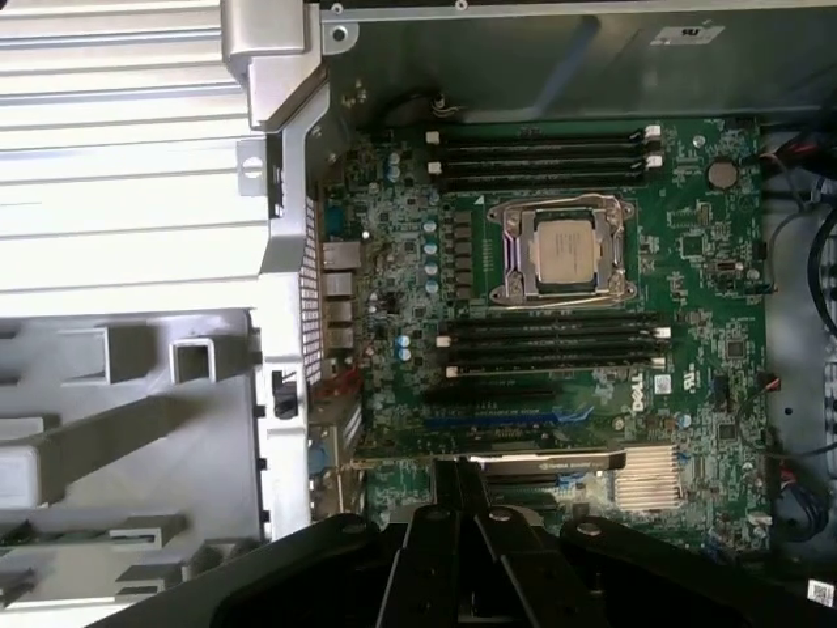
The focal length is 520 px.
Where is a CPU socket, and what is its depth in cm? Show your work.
Pixel: (563, 242)
Opposite edges: (504, 251), (623, 249)
Apparent size = √((623 - 504)² + (251 - 249)²) = 119 px
True size ≈ 8.2 cm
Distance from the camera = focal length · true size / apparent size = 520 · 8.2 / 119 = 35.8 cm
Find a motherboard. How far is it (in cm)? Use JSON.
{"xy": [547, 288], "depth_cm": 35.5}
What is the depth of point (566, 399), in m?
0.360
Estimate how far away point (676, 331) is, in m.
0.358
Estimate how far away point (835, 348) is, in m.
0.357
